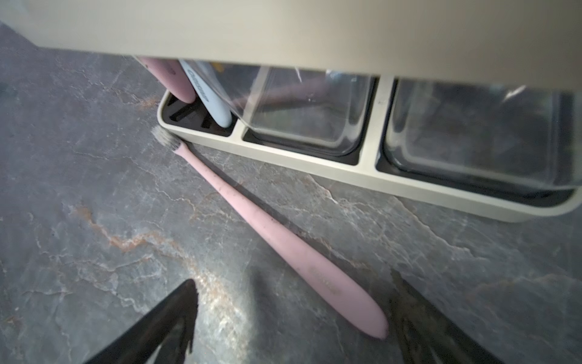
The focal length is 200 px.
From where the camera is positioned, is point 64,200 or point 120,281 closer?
point 120,281

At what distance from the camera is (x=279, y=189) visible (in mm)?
126

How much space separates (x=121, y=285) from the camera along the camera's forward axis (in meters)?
0.14

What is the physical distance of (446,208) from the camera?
0.10 m

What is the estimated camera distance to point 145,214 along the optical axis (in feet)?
0.49

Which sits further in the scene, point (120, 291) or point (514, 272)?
point (120, 291)

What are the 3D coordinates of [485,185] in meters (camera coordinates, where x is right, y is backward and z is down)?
(0.080, -0.084, 0.003)

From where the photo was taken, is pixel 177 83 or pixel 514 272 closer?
pixel 514 272

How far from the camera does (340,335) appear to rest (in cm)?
9.8

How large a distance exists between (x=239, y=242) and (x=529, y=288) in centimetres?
13.7

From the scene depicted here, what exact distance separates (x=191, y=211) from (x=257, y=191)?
0.05 metres

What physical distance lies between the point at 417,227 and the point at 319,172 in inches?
2.16

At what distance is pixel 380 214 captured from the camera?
0.11 meters

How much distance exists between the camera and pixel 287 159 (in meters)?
0.12

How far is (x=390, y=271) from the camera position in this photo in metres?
0.10

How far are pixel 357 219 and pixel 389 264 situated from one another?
0.96 inches

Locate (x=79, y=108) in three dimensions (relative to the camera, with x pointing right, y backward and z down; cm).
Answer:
(-22.1, -21.1, -6.6)

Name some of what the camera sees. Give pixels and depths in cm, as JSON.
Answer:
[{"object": "pink toothbrush", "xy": [267, 227], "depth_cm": 11.6}, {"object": "toothbrush holder", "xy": [315, 159], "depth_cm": 10.5}, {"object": "table", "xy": [94, 189], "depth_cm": 17.2}]
